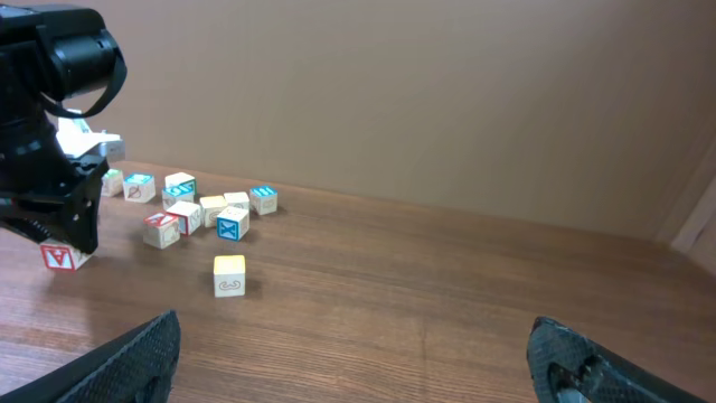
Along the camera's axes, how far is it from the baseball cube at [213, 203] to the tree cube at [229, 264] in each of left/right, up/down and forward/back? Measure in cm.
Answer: right by 6.1 centimetres, down by 6.1 centimetres, back by 11.3 centimetres
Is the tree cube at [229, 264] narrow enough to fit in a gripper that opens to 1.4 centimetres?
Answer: no
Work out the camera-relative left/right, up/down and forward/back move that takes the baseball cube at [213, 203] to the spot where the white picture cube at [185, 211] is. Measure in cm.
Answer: left by 2.4 centimetres, down by 1.0 centimetres, back by 3.0 centimetres
